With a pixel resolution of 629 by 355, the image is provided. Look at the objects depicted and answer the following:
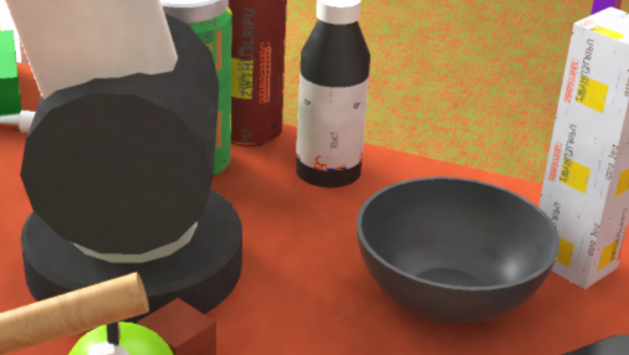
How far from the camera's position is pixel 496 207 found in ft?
2.463

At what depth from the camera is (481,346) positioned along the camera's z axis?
2.257 feet

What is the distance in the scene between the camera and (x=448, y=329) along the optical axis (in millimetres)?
700

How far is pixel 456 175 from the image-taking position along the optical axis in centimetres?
85.8

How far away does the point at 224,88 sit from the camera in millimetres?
803

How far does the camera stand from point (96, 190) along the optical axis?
635mm

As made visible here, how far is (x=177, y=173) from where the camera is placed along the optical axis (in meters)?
0.631

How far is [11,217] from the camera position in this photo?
2.564 ft
